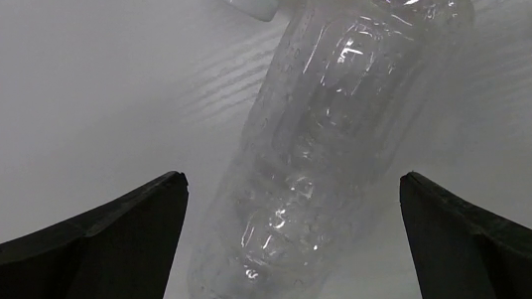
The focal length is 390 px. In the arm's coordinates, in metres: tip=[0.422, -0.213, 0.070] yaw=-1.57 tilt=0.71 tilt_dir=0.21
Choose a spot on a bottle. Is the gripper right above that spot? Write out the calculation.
Bottle: pixel (378, 24)
Going straight down, the gripper lands at: (296, 168)
Error right in the image ≈ 0.031 m
Error up in the image ≈ 0.056 m
Image right, in the arm's axes = (cos(yaw), sin(yaw)) = (cos(-1.57), sin(-1.57)) = (0.001, -1.000)
Image up, in the arm's axes = (-sin(yaw), cos(yaw)) = (1.000, 0.001)
Move = error right × image right + error up × image up = 0.031 × (0.001, -1.000) + 0.056 × (1.000, 0.001) = (0.056, -0.031) m
Goal = tip + move = (0.422, -0.213) + (0.056, -0.031) = (0.478, -0.244) m
Length of the move = √(0.056² + (-0.031)²) = 0.064 m
Lined up (within 0.02 m)? 0.064 ≥ 0.02, so no
